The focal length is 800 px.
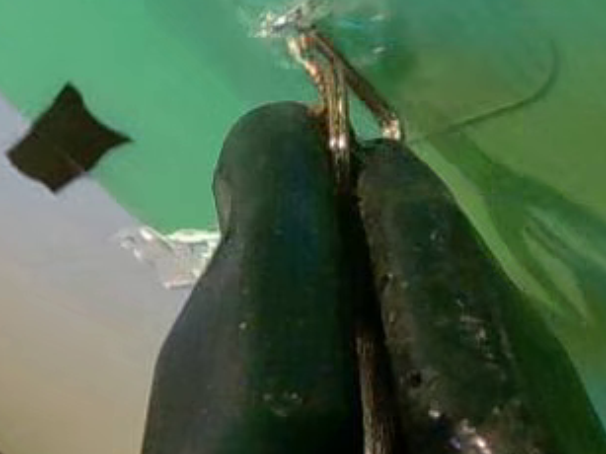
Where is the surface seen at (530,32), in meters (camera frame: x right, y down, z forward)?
(0.028, -0.025, 0.100)

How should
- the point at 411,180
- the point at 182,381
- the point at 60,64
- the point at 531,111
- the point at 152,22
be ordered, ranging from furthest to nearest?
the point at 60,64 > the point at 152,22 > the point at 531,111 > the point at 411,180 > the point at 182,381

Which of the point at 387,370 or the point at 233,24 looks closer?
the point at 387,370

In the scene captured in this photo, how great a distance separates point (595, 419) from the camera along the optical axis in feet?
0.22

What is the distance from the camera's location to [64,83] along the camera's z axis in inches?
7.37

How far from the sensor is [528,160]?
0.388 feet

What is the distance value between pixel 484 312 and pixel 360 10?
0.190ft

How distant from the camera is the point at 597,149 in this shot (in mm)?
110

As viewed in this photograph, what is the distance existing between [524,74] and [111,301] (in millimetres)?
222

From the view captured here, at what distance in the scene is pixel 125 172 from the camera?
21.0 centimetres

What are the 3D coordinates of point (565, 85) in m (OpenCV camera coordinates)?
(0.034, -0.018, 0.103)

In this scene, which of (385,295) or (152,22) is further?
(152,22)

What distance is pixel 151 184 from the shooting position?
207mm

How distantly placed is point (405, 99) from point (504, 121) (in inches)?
0.59

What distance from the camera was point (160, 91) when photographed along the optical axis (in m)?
0.16

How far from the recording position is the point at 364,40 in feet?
0.38

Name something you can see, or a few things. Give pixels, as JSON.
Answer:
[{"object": "ring", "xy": [330, 81]}]

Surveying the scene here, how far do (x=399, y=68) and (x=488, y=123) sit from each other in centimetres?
1.5
